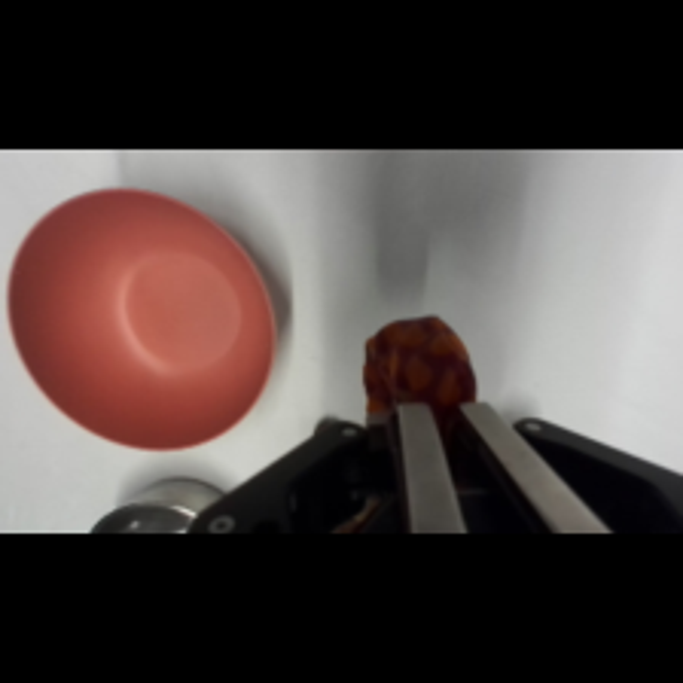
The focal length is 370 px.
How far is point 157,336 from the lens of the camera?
0.964 ft

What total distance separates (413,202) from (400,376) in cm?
17.9

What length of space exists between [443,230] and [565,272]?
0.318 ft

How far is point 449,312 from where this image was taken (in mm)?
284

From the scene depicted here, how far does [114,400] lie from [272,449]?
0.423 ft

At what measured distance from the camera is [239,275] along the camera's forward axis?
0.893 ft

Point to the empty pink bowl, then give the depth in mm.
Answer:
[141,315], 289 mm

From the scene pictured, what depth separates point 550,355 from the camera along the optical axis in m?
0.291

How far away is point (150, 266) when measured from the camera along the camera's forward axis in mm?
279

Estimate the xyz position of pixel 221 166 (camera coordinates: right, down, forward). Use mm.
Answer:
(-86, -128, 262)

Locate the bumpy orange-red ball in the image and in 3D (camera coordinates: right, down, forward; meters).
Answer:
(416, 364), at (0.026, 0.006, 0.129)

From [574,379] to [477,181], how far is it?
0.173m

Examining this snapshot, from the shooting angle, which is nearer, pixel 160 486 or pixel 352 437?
pixel 352 437

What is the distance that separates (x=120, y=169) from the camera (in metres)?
0.265

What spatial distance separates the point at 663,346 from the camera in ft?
0.937

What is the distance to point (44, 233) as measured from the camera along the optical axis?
0.226 m

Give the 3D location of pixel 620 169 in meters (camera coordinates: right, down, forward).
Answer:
(0.191, -0.122, 0.254)

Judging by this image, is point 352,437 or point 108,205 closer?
point 352,437

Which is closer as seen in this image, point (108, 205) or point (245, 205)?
point (108, 205)
